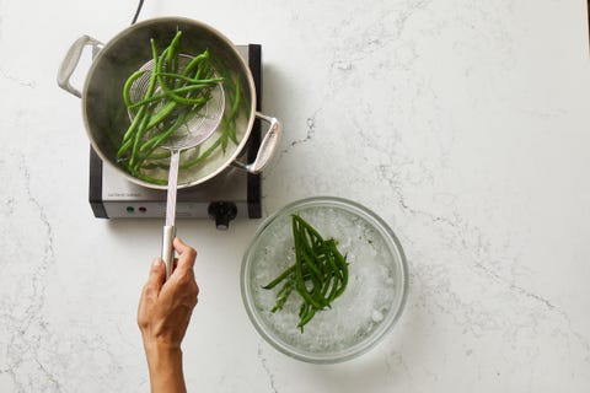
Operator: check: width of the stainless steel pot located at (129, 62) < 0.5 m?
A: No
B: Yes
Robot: B
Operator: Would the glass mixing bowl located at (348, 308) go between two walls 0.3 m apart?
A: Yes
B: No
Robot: A
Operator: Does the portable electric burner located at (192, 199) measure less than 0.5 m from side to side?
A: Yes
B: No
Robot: A
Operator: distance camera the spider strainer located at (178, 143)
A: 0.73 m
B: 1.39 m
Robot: B
